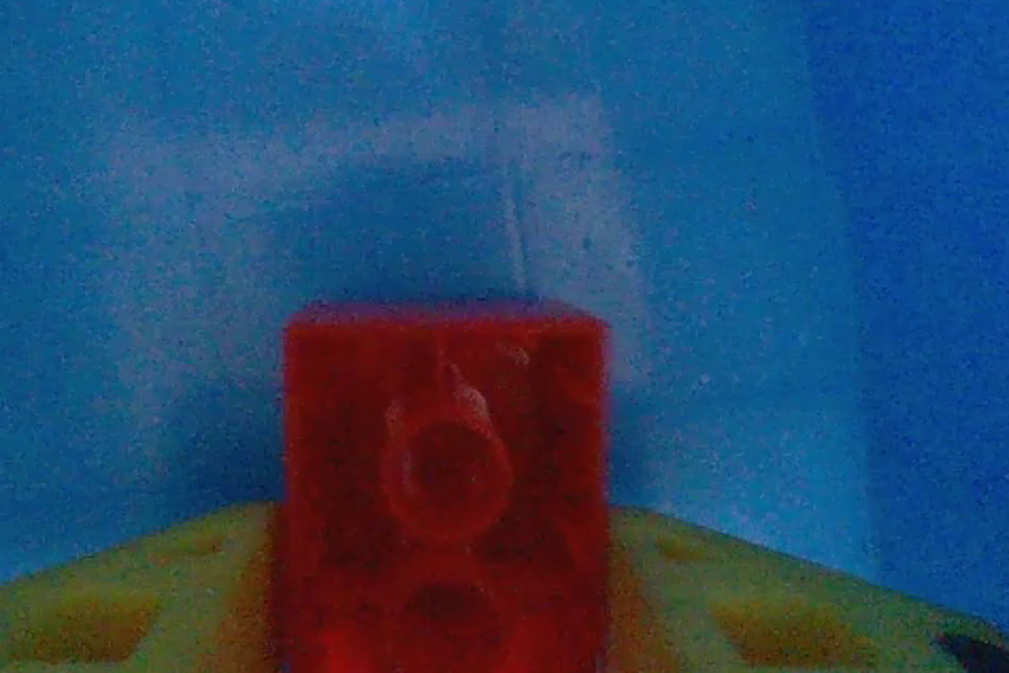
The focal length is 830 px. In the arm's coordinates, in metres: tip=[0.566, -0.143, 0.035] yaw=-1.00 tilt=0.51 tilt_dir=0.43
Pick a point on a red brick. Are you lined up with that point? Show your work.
Red brick: pixel (443, 480)
Going straight down, the gripper lands at: (437, 548)
Gap right in the image: about 0.000 m
Gap up in the image: about 0.011 m
Image right, in the arm's axes = (cos(yaw), sin(yaw)) = (cos(-1.00), sin(-1.00)) = (0.540, -0.841)
Image up, in the arm's axes = (-sin(yaw), cos(yaw)) = (0.841, 0.540)
Move = gap right * image right + gap up * image up = 0.000 * (0.540, -0.841) + 0.011 * (0.841, 0.540) = (0.009, 0.006) m
Goal = tip + move = (0.566, -0.143) + (0.009, 0.006) = (0.575, -0.137) m
Length of the move = sqrt(0.009^2 + 0.006^2) = 0.011 m
Lined up (within 0.02 m)? 0.011 < 0.02, so yes
